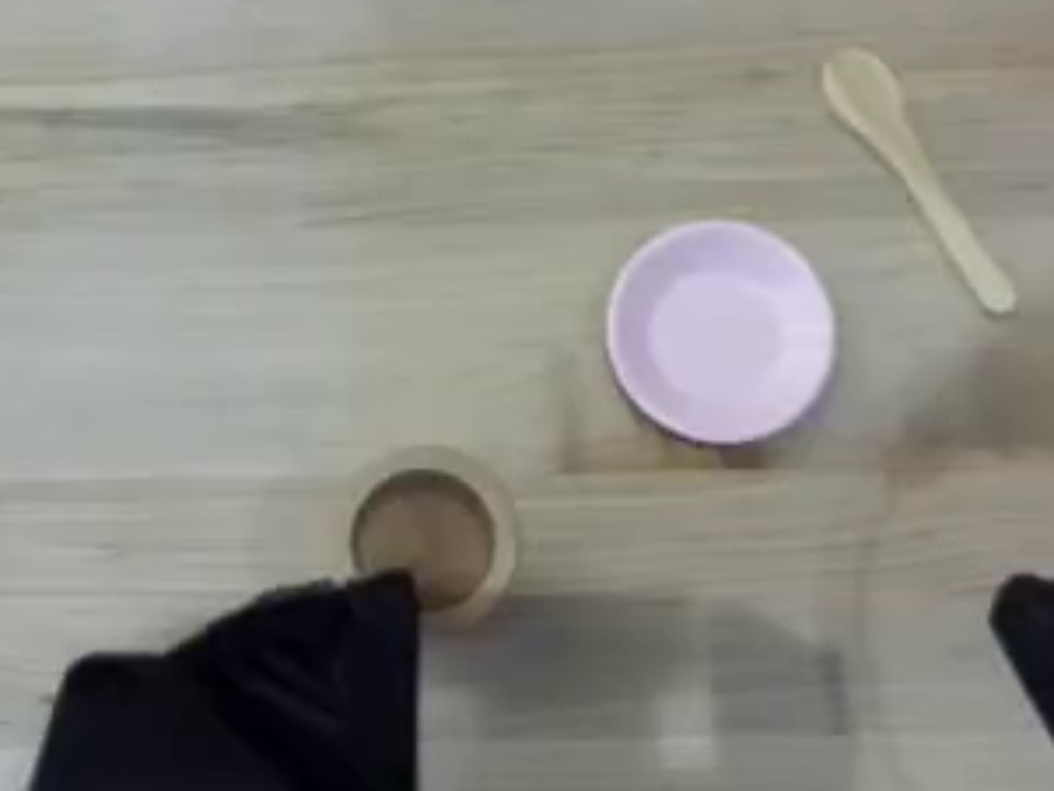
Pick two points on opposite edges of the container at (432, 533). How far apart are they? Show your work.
Actual span ≈ 5.1 cm
Edges: (366, 490), (513, 571)
Span in the image = √((513 - 366)² + (571 - 490)²) = 168 px
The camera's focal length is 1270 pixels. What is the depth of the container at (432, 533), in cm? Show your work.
Distance from the camera = focal length × actual span / span in the image = 1270 × 5.1 / 168 = 38.6 cm
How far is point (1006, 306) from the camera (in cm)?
45.1
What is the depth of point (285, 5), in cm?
46.8
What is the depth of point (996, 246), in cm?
45.8
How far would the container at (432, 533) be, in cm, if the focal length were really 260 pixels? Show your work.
Distance from the camera = focal length × actual span / span in the image = 260 × 5.1 / 168 = 7.9 cm
